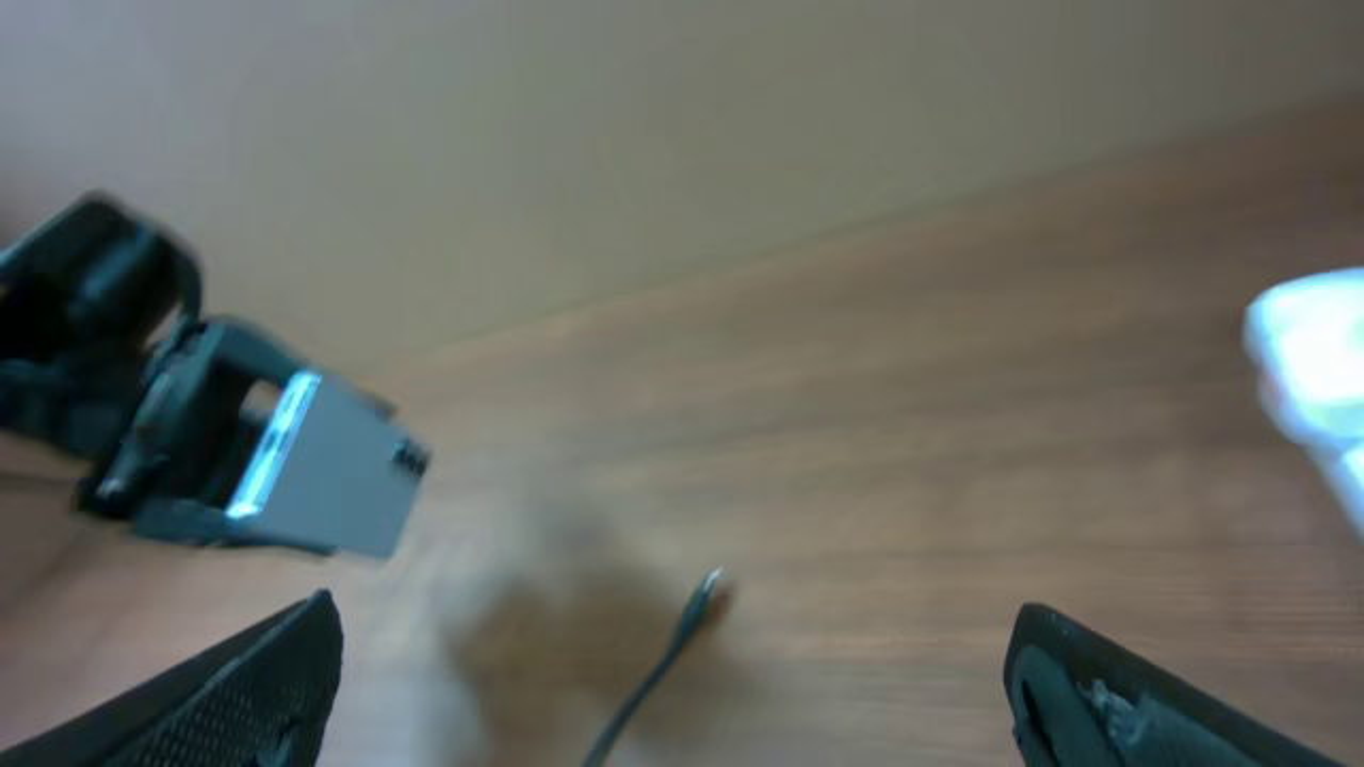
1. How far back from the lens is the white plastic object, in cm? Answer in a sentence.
The depth is 27.6 cm.
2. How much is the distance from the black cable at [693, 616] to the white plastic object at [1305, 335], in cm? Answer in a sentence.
It's about 29.4 cm.
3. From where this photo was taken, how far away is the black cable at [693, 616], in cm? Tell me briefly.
Somewhere near 35.9 cm.
